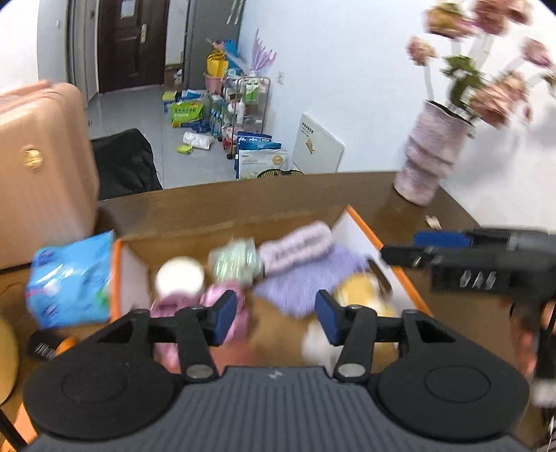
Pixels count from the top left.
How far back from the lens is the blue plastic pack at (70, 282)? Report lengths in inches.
roughly 8.7 in
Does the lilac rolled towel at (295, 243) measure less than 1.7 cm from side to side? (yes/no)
no
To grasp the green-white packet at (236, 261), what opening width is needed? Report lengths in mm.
roughly 62 mm
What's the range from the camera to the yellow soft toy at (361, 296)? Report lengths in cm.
roughly 28.7 cm
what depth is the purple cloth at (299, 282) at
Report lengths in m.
roughly 0.302 m
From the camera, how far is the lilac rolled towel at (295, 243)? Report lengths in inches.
roughly 12.8 in
